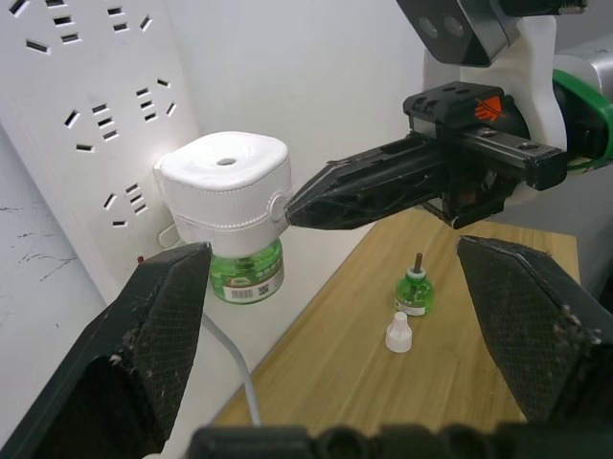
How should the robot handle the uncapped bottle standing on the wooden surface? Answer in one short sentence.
Grip it gently by the sides and keep it upright so that no liquid spills.
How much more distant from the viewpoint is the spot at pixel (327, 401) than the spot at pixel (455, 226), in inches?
7.2
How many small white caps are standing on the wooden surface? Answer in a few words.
Just one.
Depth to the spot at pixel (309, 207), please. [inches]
6.1
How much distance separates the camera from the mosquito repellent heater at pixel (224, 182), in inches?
6.1
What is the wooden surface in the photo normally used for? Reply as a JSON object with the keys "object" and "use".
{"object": "wooden tabletop", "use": "putting things on"}
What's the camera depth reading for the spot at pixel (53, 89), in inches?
6.2
